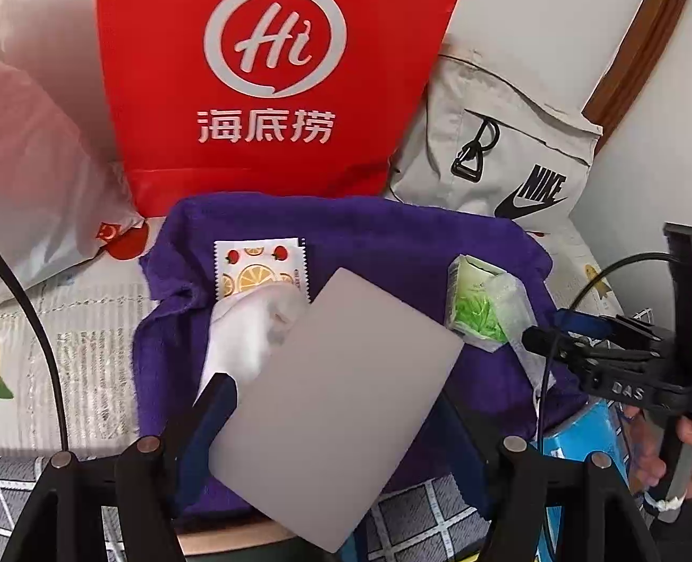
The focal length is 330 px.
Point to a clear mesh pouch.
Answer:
[499, 306]

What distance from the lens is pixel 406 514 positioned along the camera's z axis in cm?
17.0

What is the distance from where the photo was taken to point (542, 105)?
26.7 cm

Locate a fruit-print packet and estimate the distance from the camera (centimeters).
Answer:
[257,271], 21.2 centimeters

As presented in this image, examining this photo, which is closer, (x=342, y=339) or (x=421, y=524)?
(x=342, y=339)

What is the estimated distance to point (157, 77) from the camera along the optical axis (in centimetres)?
14.8

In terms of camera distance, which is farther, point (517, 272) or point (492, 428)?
point (517, 272)

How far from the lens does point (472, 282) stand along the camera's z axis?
0.254 metres

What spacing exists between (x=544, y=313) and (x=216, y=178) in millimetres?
315

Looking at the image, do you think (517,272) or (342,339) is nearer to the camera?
(342,339)

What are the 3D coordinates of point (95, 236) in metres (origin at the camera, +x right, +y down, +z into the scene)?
(-0.199, -0.038, 0.202)

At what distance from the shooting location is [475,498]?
0.063 meters

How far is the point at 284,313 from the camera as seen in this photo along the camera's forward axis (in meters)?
0.174

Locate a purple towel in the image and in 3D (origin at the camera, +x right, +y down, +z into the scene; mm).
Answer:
(389, 239), at (38, -36, 285)

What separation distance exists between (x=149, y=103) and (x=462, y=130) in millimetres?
257

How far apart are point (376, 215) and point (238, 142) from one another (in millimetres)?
127

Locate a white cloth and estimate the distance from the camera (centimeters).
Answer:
[251,334], 15.7 centimeters

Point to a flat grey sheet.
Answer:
(336, 366)

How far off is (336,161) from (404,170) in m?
0.089

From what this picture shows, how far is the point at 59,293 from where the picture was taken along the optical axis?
0.181 m

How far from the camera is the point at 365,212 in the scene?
10.50 inches

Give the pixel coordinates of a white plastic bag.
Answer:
[18,137]

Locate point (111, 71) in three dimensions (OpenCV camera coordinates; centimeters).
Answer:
(-14.3, -13.3, 13.0)
